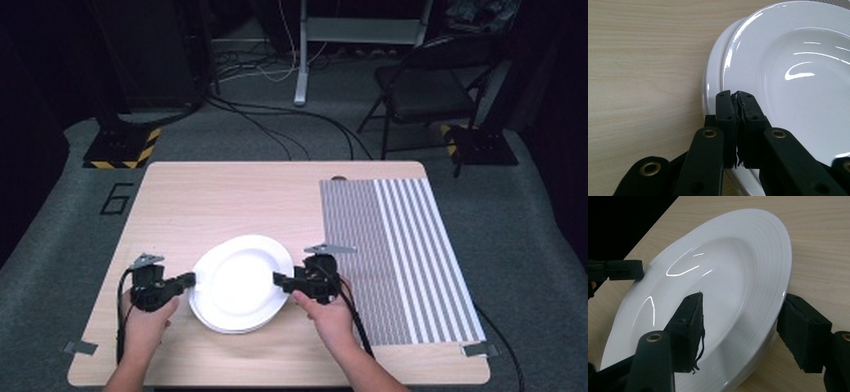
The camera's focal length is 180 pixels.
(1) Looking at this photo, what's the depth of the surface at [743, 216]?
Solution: 18.9cm, roughly.
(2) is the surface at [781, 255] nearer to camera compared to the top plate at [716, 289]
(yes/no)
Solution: Yes
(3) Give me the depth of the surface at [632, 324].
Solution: Its depth is about 21.1cm.
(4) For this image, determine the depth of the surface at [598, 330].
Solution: The depth is 31.8cm.
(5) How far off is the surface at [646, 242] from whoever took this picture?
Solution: 42.2cm, roughly.
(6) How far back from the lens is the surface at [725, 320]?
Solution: 17.3cm or so.
